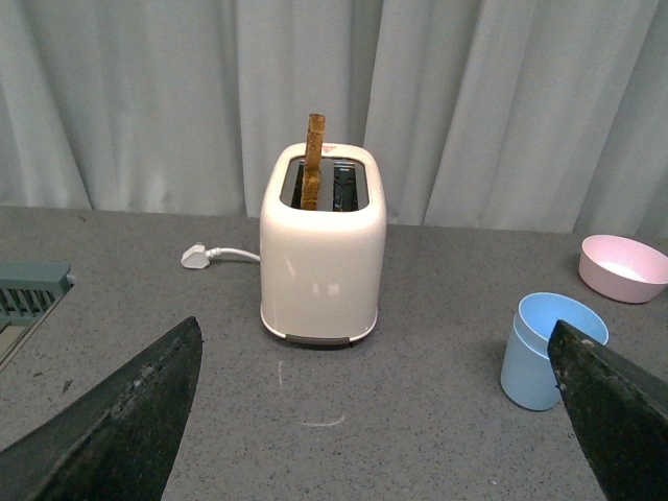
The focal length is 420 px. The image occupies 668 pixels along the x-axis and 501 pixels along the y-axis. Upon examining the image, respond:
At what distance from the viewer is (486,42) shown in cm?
54.3

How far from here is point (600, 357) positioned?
0.273ft

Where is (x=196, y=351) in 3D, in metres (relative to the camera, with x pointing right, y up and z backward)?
(-0.032, -0.022, -0.097)

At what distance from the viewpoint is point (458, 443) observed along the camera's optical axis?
38.2 centimetres

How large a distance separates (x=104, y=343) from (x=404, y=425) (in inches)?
13.13

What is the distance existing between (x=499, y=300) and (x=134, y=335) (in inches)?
18.13

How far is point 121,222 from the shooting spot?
691mm

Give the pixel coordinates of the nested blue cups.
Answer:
(543, 356)

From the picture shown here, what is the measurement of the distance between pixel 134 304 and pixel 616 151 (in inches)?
29.59

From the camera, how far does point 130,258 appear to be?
602 millimetres

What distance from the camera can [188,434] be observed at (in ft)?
1.228

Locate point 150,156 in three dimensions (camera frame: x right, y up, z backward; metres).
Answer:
(-0.300, 0.165, -0.679)

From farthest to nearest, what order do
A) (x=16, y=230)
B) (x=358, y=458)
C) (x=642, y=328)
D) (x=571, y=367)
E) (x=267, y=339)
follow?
(x=16, y=230), (x=642, y=328), (x=267, y=339), (x=358, y=458), (x=571, y=367)

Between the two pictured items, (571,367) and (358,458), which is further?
(358,458)

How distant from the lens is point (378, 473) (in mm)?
354

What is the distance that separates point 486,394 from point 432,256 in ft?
0.850

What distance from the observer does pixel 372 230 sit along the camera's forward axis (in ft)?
1.293

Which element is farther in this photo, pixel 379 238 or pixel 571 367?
pixel 379 238
